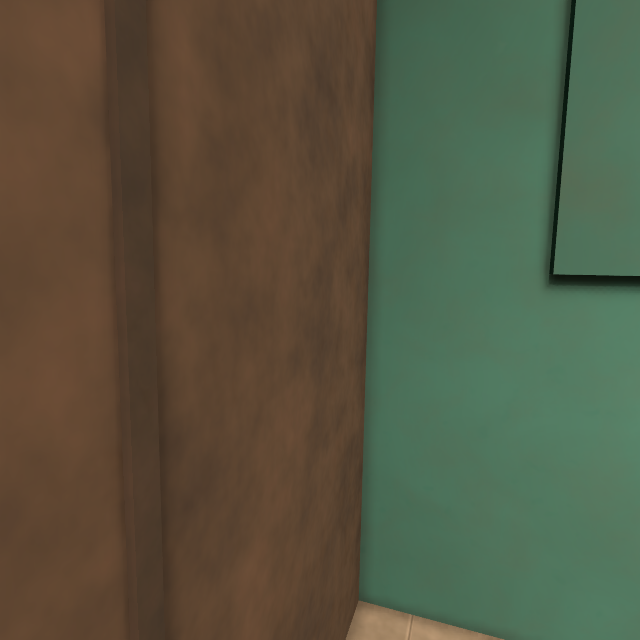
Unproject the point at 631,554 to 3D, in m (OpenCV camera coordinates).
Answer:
(0.804, 0.605, 1.122)

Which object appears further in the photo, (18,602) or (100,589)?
(100,589)

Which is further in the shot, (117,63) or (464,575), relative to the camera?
(464,575)

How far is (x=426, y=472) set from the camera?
127.4 centimetres

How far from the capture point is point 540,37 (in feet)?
3.48

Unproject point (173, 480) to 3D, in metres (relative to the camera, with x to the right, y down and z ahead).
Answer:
(-0.152, 0.166, 0.450)

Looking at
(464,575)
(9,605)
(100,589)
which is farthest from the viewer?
(464,575)

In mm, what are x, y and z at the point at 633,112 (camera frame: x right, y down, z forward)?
(698, -462, 969)

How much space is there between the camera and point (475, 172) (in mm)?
1142

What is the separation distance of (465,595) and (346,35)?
59.28 inches

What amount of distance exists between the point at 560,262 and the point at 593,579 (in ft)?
2.79

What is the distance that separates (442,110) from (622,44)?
1.303 ft

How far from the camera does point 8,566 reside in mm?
288

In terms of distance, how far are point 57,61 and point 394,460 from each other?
1235 mm

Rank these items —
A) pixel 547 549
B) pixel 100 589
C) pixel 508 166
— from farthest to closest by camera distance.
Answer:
pixel 547 549 > pixel 508 166 > pixel 100 589

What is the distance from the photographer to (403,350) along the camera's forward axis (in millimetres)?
1256

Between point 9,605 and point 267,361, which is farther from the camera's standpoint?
point 267,361

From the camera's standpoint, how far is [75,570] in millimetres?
340

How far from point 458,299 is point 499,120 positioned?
46.7 centimetres

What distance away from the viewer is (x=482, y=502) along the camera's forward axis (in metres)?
1.23

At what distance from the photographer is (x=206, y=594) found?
0.52m

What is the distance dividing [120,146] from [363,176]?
873 mm

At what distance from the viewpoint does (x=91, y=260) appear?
33.7cm
